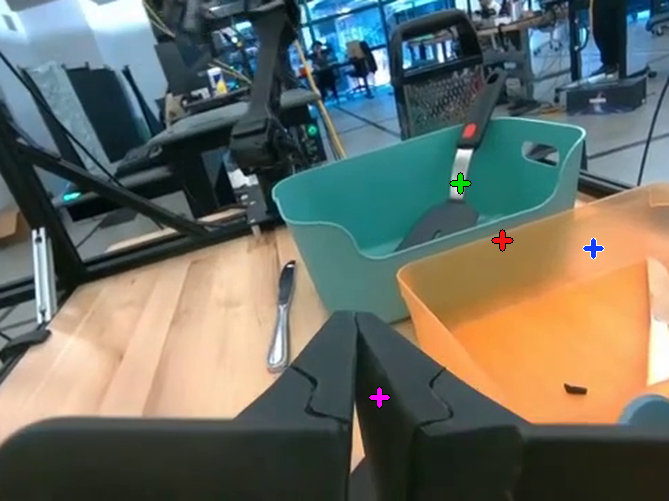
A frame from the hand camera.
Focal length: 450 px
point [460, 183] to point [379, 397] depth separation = 43.5 centimetres.
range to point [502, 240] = 37.3 centimetres.
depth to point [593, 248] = 39.9 centimetres.
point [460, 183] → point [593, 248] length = 16.0 centimetres.
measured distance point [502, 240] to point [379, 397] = 32.3 centimetres.
